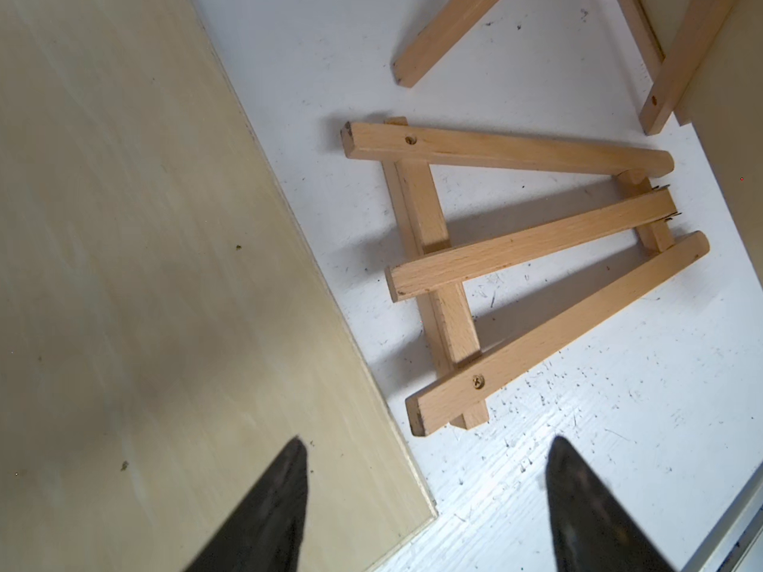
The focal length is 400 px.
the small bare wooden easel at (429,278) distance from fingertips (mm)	133
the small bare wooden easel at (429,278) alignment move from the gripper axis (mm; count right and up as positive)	3, -38
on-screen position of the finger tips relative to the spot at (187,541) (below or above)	above
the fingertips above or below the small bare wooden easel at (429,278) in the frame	below
